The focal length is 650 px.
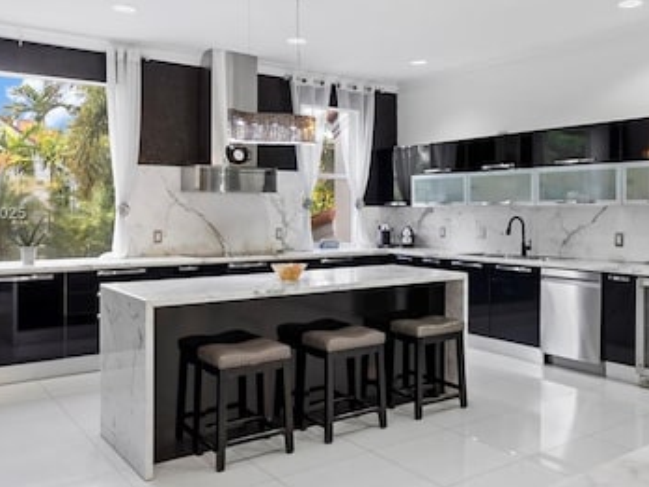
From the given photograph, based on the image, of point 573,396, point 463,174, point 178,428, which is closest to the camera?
point 178,428

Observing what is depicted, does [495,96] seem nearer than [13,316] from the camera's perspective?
No

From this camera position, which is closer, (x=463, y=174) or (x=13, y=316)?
(x=13, y=316)

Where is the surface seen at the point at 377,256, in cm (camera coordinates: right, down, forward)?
(58, 14, 707)

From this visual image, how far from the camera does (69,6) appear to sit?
500cm

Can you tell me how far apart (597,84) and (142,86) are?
4.19 metres

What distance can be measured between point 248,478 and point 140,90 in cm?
406

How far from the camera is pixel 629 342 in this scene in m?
4.86

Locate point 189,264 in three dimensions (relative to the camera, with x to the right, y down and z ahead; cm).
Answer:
(-117, 17, 587)

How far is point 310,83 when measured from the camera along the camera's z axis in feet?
23.3

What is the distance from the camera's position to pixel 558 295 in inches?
210

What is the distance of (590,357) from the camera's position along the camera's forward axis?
202 inches

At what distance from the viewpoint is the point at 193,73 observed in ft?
21.3

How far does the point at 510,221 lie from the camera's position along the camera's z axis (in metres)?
6.51

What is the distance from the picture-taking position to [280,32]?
5611 mm

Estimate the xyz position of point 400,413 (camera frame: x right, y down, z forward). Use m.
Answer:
(0.50, 1.11, 4.33)

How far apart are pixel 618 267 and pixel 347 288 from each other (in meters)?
2.42

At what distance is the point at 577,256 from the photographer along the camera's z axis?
5876mm

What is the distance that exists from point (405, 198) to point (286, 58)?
6.66 feet

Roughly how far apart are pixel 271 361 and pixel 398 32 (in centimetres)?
327

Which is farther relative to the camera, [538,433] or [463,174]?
[463,174]

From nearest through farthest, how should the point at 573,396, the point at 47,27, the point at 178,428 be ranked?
1. the point at 178,428
2. the point at 573,396
3. the point at 47,27

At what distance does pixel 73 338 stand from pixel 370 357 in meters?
2.52
